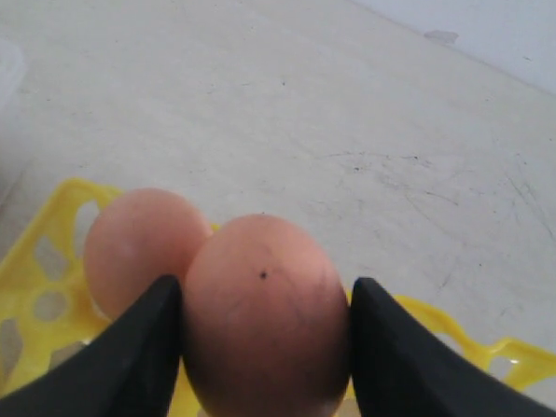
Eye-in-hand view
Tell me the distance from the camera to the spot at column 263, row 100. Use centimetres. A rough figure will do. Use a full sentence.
As far as I can tell, the spot at column 263, row 100 is 27 centimetres from the camera.

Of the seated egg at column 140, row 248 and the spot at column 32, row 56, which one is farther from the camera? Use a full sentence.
Measured from the camera, the farther of the spot at column 32, row 56 and the seated egg at column 140, row 248 is the spot at column 32, row 56.

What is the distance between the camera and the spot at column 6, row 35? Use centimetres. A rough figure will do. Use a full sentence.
The estimated depth of the spot at column 6, row 35 from the camera is 25 centimetres.

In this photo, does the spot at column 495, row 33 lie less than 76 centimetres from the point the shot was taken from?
yep

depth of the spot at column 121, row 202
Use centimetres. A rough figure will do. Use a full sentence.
From the lens, the spot at column 121, row 202 is about 14 centimetres away.

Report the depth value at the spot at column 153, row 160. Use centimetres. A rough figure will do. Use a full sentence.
The spot at column 153, row 160 appears at a camera distance of 23 centimetres.

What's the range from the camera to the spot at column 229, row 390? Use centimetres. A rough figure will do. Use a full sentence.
The spot at column 229, row 390 is at a depth of 10 centimetres.

